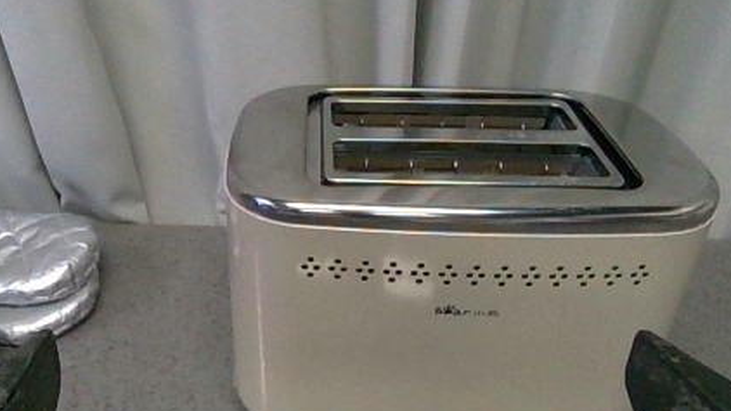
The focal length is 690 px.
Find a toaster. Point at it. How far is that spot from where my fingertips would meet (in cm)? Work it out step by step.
Where the fingertips would meet: at (326, 349), depth ≈ 10.0 cm
Toaster: at (454, 259), depth ≈ 32.6 cm
Ahead = object depth − fingertip depth = 32.6 − 10.0 = 22.6 cm
Right of the fingertips ≈ 7.8 cm
Down from the fingertips ≈ 0.8 cm
Total distance = √(ahead² + right² + down²) = √(22.6² + 7.8² + 0.8²) = 23.9 cm
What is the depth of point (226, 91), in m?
0.545
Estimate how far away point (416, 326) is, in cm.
34.9
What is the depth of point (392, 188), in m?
0.328
